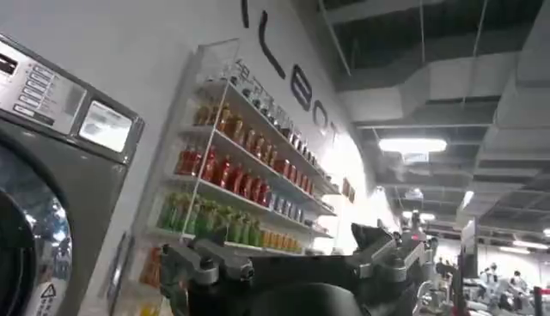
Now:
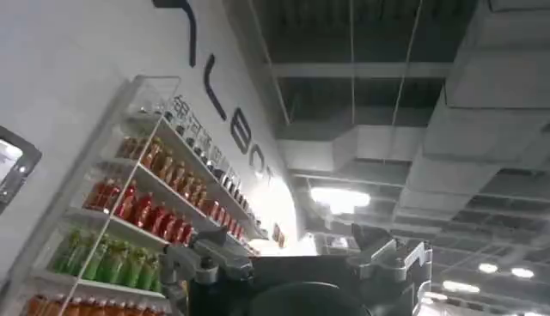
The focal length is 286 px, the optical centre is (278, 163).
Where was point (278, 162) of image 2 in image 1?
[341, 116]
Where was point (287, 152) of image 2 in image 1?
[350, 104]
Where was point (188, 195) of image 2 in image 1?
[261, 155]
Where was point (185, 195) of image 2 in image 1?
[258, 155]
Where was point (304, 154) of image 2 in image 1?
[369, 104]
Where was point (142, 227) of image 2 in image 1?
[225, 187]
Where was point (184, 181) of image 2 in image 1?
[255, 143]
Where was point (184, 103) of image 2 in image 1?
[244, 67]
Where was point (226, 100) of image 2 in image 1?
[283, 58]
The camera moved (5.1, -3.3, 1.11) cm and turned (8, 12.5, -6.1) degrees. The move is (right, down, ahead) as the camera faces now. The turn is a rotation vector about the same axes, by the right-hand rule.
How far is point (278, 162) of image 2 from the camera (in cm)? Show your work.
Match in image 1: (341, 116)
Lens distortion: small
Corrected for the turn = (341, 116) rotated by (-8, -12.5, 6.1) degrees = (280, 160)
Disparity in x = 280 - 278 = 2 px, too small to triangulate
Estimated depth ≈ 523.0 cm
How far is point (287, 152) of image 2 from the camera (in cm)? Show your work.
Match in image 1: (350, 104)
Lens distortion: small
Corrected for the turn = (350, 104) rotated by (-8, -12.5, 6.1) degrees = (289, 150)
Disparity in x = 289 - 287 = 2 px, too small to triangulate
Estimated depth ≈ 512.3 cm
